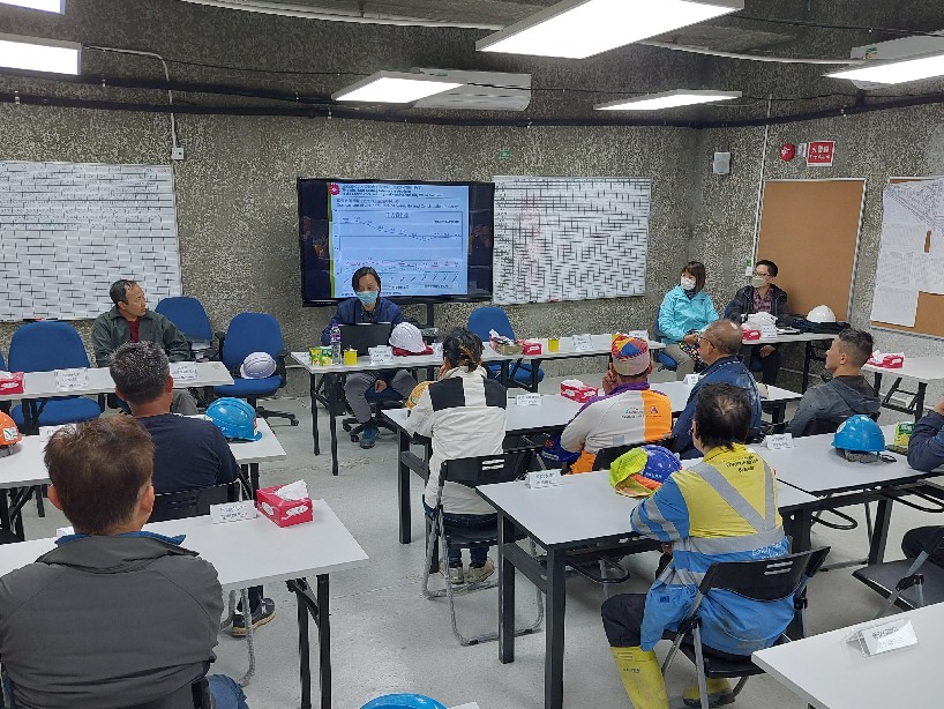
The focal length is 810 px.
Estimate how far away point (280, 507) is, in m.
2.879
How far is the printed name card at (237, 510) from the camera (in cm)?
290.4
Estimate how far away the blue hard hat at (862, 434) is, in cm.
380.7
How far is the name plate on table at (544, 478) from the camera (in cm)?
335.7
